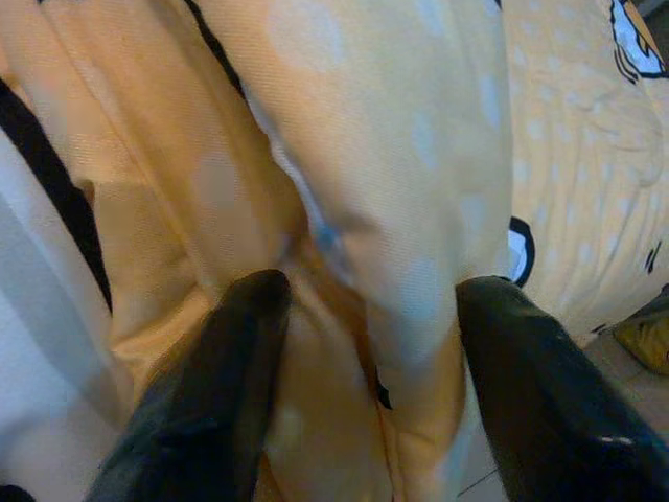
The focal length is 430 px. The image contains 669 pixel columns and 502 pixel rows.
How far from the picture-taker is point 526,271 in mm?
212

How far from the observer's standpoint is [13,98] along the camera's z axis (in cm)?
8.5

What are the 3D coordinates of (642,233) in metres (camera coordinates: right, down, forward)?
(0.212, -0.012, 0.296)

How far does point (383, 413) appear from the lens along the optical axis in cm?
10.4

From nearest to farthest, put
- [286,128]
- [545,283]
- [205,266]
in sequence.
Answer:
[286,128] < [205,266] < [545,283]

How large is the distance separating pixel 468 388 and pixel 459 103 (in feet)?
0.226

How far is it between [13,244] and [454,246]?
0.302 feet

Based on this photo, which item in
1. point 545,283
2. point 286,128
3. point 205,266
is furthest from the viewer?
point 545,283

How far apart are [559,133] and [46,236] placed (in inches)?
9.79

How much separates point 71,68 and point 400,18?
0.067 metres

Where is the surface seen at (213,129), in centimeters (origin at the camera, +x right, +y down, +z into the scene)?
(-2.7, -2.6, 8.9)

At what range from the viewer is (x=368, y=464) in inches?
4.22

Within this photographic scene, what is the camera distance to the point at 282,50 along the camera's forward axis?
67mm

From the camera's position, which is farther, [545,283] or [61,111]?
[545,283]

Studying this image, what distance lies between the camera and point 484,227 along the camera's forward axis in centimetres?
11.3

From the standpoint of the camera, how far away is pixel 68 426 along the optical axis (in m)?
0.089

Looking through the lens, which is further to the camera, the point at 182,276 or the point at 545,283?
the point at 545,283

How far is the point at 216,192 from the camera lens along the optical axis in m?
0.092

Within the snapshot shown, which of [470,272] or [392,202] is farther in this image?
[470,272]

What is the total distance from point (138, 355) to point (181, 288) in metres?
0.017

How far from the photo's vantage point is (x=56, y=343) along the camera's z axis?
0.291 ft

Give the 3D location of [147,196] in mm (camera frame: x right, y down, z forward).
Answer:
(-42, -12, 91)

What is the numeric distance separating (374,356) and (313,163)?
0.047 metres
